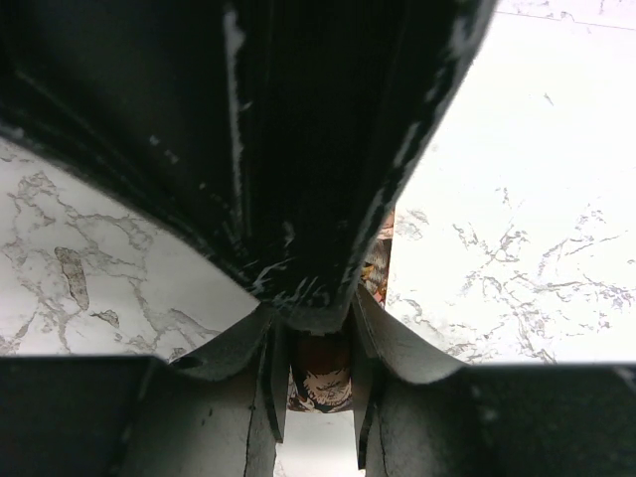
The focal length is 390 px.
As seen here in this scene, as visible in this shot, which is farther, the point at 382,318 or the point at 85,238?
the point at 85,238

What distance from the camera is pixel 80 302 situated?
0.156 meters

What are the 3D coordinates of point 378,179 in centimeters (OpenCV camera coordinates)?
(0.8, -0.9, 5.7)

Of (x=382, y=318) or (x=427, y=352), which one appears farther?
(x=382, y=318)

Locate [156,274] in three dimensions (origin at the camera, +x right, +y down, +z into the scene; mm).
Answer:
(-66, 14, 154)

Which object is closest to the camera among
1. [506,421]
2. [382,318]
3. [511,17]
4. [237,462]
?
[506,421]

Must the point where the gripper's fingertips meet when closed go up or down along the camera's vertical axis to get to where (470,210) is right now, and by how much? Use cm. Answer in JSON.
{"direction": "up", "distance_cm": 3.0}

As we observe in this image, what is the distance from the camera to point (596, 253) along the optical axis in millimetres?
157

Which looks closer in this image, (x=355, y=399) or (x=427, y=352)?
(x=427, y=352)

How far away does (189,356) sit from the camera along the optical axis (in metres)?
0.079

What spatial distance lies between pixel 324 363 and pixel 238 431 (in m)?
0.068

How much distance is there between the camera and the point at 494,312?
0.530 feet

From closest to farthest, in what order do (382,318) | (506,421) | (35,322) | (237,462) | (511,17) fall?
(506,421) → (237,462) → (382,318) → (511,17) → (35,322)

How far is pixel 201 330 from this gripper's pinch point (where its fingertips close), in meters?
0.053

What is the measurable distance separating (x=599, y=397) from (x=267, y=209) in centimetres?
5.0

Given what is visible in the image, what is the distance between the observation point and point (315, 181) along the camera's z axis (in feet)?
0.197

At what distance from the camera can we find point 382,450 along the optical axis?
67 millimetres

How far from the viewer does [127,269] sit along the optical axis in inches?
6.05

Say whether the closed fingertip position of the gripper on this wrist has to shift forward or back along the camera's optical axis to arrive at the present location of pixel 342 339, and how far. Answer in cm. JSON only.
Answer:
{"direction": "back", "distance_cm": 2.4}

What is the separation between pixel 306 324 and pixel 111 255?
0.098m

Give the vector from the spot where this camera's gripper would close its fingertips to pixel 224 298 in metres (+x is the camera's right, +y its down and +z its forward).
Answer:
(-0.038, 0.005, 0.008)

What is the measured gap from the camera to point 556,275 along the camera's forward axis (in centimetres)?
15.9

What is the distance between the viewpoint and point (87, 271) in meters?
0.153

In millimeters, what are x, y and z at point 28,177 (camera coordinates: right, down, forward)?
(-111, -24, 144)

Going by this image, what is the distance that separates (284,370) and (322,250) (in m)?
0.055

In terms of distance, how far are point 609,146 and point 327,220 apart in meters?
0.138

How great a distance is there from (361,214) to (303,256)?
0.017 metres
